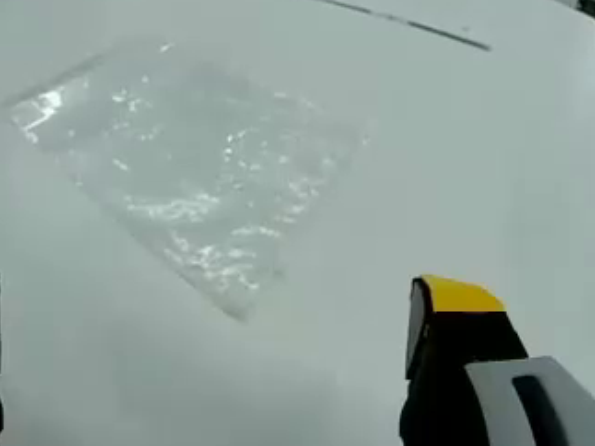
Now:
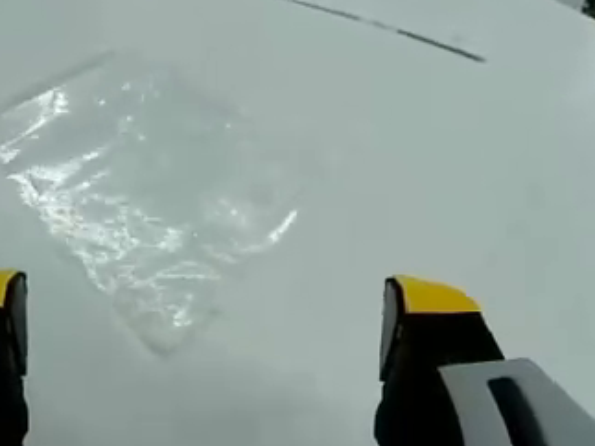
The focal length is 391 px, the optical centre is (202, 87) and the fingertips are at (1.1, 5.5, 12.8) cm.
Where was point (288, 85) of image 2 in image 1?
[314, 68]
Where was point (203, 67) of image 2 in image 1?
[229, 52]
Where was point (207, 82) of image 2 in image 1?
[234, 64]
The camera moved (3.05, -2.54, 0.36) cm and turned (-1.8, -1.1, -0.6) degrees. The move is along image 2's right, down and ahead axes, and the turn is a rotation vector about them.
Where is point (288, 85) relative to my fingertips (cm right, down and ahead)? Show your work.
Match in image 1: (314, 68)
Lens distortion: small
Corrected for the turn = (314, 68) rotated by (1.8, 1.1, 0.6) degrees = (323, 57)
Parallax in x = 323 - 288 = 35 px
Pixels from centre = 323 - 202 = 121 px
Depth = (focal length · move right - pixels from centre · move ahead) / parallax = (391 · 3.05 - 121 · 0.36) / 35 = (1192.55 - 43.56) / 35 = 1148.99 / 35 = 32.8 cm
Right of the camera ≈ 7.4 cm
Down from the camera ≈ -0.1 cm
From the fingertips = (right, down, depth) - fingertips = (7.4, -0.1, 32.8) - (1.1, 5.5, 12.8) = (6.3, -5.6, 20.0) cm
If I closed now, would that point be between the fingertips? no
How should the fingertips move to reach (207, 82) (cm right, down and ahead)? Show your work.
Match in image 1: (234, 64)
Lens distortion: small
Corrected for the turn = (234, 64) rotated by (1.8, 1.1, 0.6) degrees = (242, 52)
Parallax in x = 242 - 207 = 35 px
Pixels from centre = 242 - 202 = 40 px
Depth = (focal length · move right - pixels from centre · move ahead) / parallax = (391 · 3.05 - 40 · 0.36) / 35 = (1192.55 - 14.4) / 35 = 1178.15 / 35 = 33.7 cm
Right of the camera = (x - centre x) · depth / focal length = (207 - 202) · 33.7 / 391 = 0.4 cm
Down from the camera = (y - centre y) · depth / focal length = (82 - 87) · 33.7 / 391 = -0.4 cm
From the fingertips = (right, down, depth) - fingertips = (0.4, -0.4, 33.7) - (1.1, 5.5, 12.8) = (-0.7, -5.9, 20.9) cm
If I closed now, would that point be between the fingertips? no
